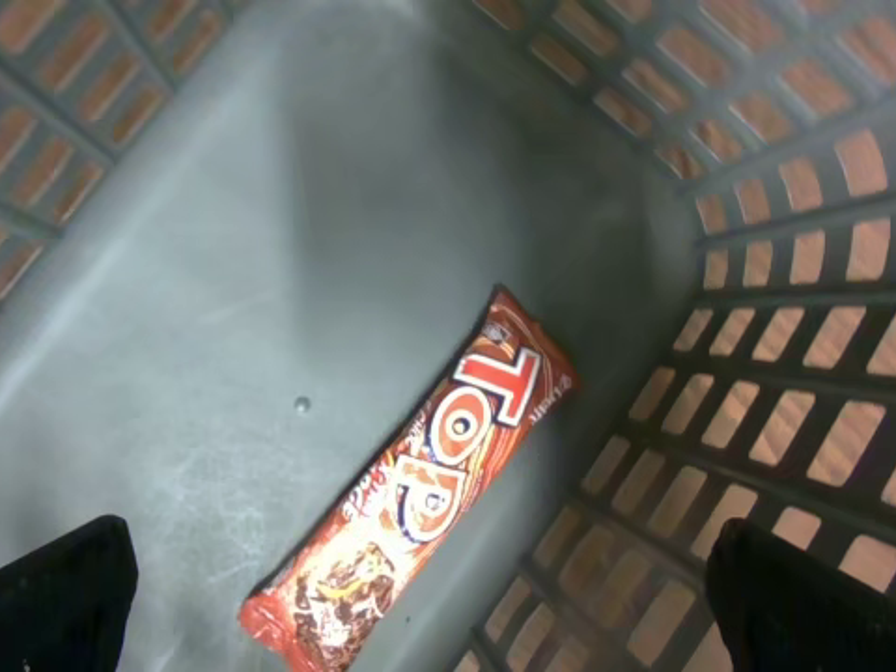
Operator: How far is the grey plastic lattice basket at (704, 165) from where the fingertips are?
a. 22.5 cm b. 11.1 cm
Robot: a. 22.5 cm
